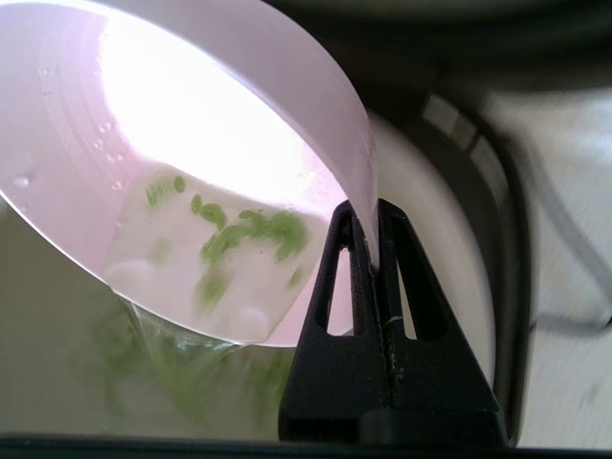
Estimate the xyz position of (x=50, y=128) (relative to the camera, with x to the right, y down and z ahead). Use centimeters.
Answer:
(-9.1, -3.6, 15.1)

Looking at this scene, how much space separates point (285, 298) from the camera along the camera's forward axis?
0.17 metres

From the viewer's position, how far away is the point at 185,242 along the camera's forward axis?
0.18 m

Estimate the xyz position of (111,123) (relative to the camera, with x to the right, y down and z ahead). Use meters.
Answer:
(-0.075, -0.041, 0.164)

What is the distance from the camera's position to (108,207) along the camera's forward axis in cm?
17.7

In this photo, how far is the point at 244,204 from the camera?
0.18 meters

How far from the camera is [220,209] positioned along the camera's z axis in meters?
0.18

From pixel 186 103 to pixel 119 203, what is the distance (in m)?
0.06

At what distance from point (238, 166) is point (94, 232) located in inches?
2.58

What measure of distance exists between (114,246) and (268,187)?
71 mm

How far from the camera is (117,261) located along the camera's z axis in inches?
7.10

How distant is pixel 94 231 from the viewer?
0.573 ft

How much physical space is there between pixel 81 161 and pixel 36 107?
0.088ft

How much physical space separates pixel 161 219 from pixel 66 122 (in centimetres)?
5.1

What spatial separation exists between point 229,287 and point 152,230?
0.04m

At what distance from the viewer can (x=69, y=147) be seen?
160mm

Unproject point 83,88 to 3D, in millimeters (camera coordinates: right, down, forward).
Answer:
(-78, -49, 148)

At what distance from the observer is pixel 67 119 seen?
153 millimetres
